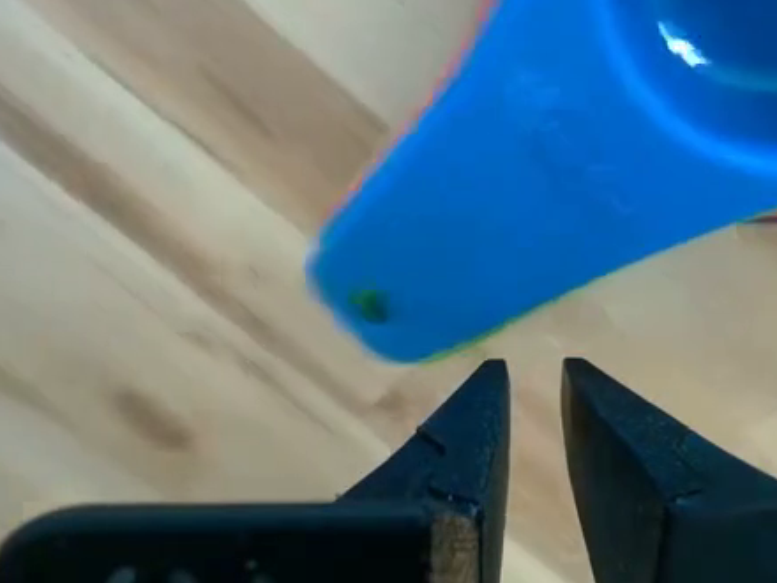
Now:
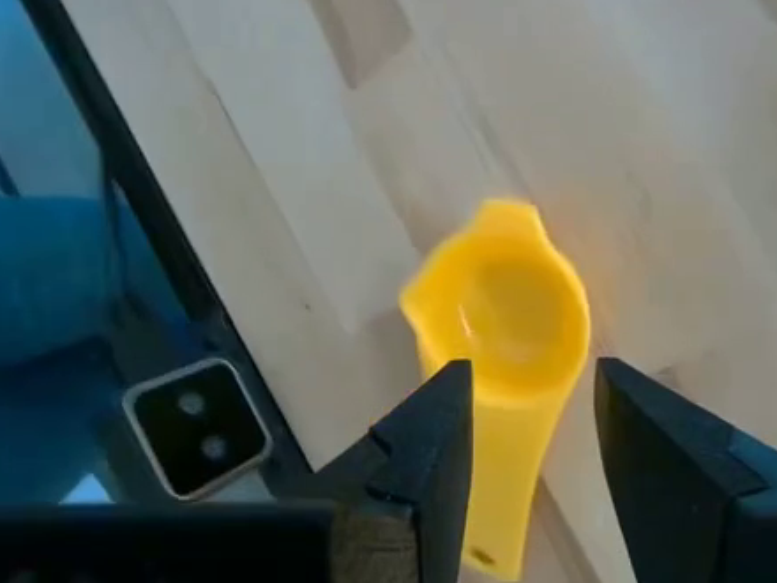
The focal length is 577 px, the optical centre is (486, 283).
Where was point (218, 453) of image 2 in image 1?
out of view
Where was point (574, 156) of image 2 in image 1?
[2, 501]
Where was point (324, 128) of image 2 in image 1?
out of view
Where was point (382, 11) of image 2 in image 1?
out of view
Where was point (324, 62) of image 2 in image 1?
out of view
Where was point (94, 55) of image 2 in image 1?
out of view
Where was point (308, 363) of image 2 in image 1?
out of view
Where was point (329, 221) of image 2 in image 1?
out of view
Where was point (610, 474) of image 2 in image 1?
on the gripper
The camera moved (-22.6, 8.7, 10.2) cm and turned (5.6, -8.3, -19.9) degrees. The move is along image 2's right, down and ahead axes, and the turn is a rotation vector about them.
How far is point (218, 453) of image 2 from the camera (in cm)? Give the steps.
In image 1: out of view, so can't triangulate
Depth by eye ≈ 21.0 cm
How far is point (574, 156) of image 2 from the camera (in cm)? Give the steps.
In image 1: (2, 501)
Lens distortion: small
With the camera's turn undone = (2, 501) rotated by (-5.6, 8.3, 19.9) degrees = (70, 386)
Disparity in x = 70 - 574 = -504 px
Pixels from centre = 70 - 486 = -416 px
Depth = (focal length * move right - pixels from centre * move ahead) / disparity = (577 * (-22.6) - (-416) * 10.2) / (-504) = (-13040.2 - (-4243.2)) / (-504) = -8797 / (-504) = 17.5 cm
